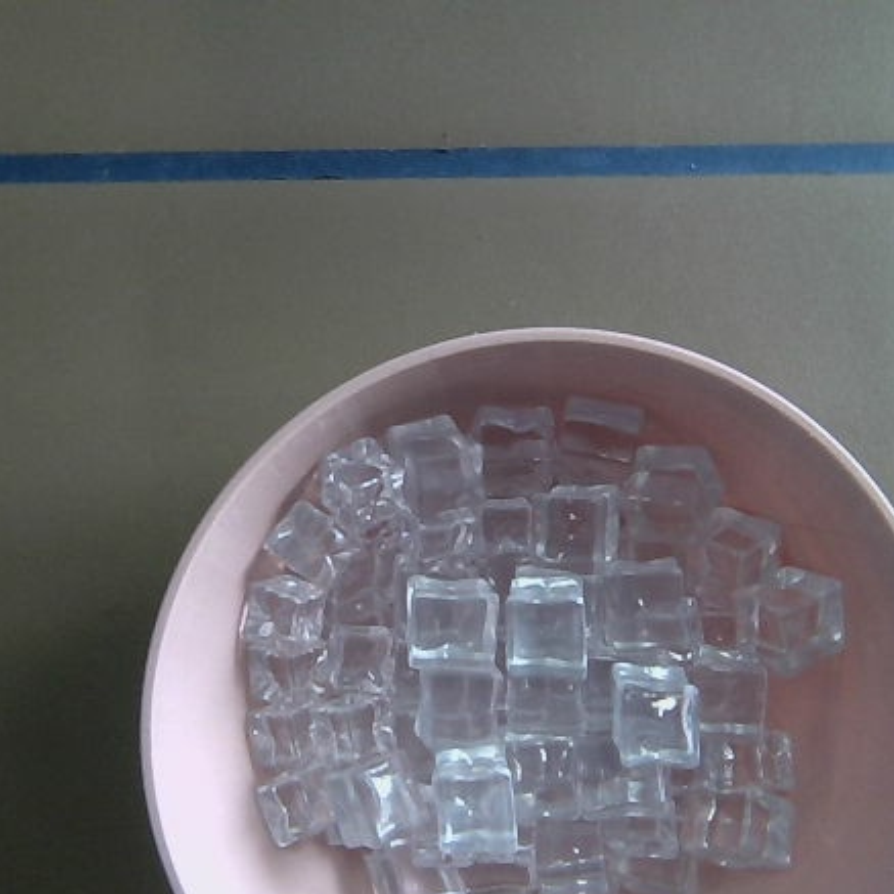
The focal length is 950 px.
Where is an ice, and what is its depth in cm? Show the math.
Location: (657, 731)
Opposite edges: (656, 667), (656, 762)
Size in pixels = 762 - 667 = 95 px
Actual size: about 2.8 cm
Depth = focal length * actual size / size in pixels = 950 * 2.8 / 95 = 28.0 cm
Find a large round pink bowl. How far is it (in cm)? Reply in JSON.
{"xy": [870, 717], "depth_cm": 26.0}
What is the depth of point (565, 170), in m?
0.326
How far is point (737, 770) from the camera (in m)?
0.282
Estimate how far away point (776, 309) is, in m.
0.327
